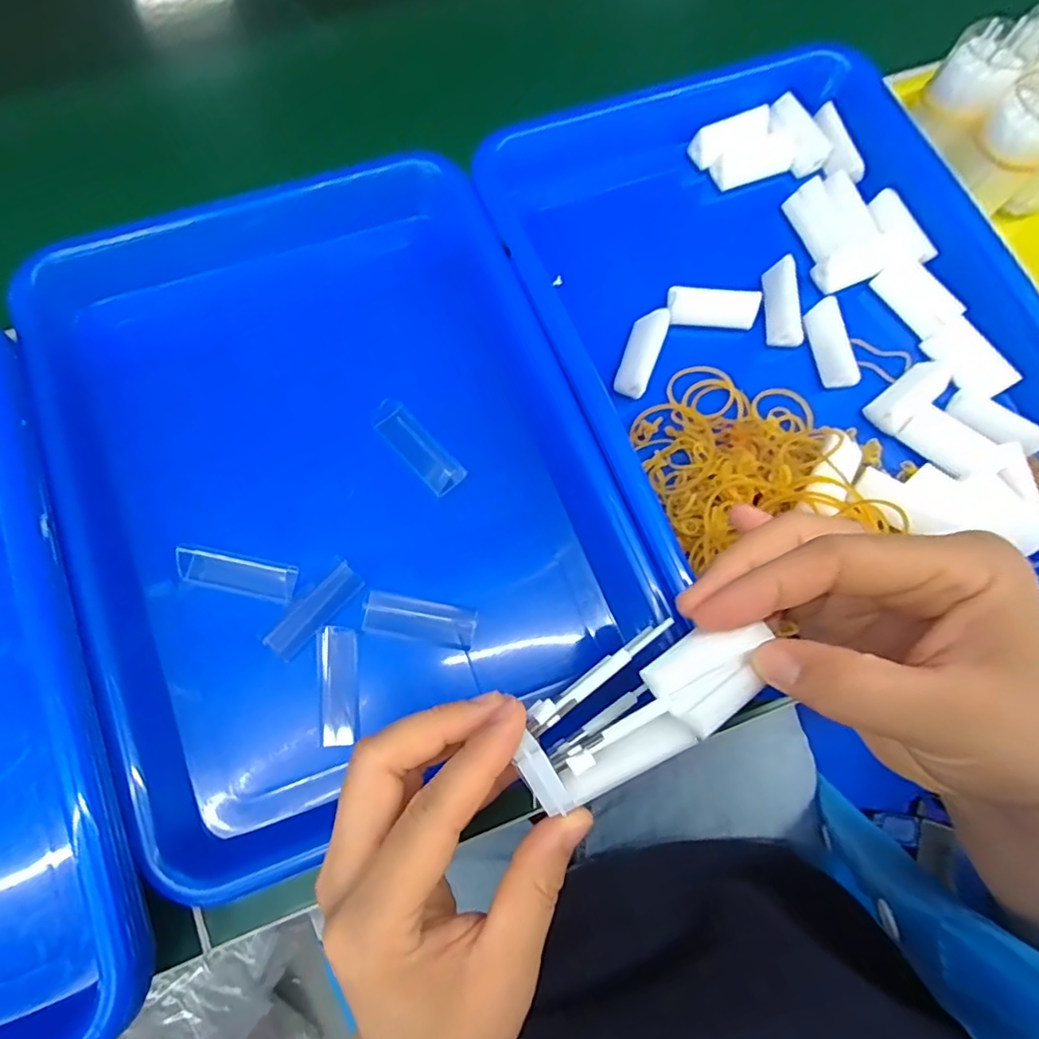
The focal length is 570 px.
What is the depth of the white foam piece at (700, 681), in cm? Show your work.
Edges: (668, 712), (768, 626)
Physical size ≈ 4.3 cm
Apparent size = sqrt((768 - 668)^2 + (712 - 626)^2) = 132 px
Depth = focal length * physical size / apparent size = 570 * 4.3 / 132 = 18.6 cm
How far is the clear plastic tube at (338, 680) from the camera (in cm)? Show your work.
Edges: (337, 627), (340, 747)
Physical size ≈ 5.6 cm
Apparent size = sqrt((340 - 337)^2 + (747 - 627)^2) = 120 px
Depth = focal length * physical size / apparent size = 570 * 5.6 / 120 = 26.6 cm
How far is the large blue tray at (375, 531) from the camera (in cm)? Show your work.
Edges: (145, 220), (315, 865)
Physical size ≈ 33.8 cm
Apparent size = sqrt((315 - 145)^2 + (865 - 220)^2) = 667 px
Depth = focal length * physical size / apparent size = 570 * 33.8 / 667 = 28.9 cm
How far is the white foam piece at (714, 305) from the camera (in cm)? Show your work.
Edges: (666, 305), (759, 311)
Physical size ≈ 5.0 cm
Apparent size = sqrt((759 - 666)^2 + (311 - 305)^2) = 93 px
Depth = focal length * physical size / apparent size = 570 * 5.0 / 93 = 30.6 cm
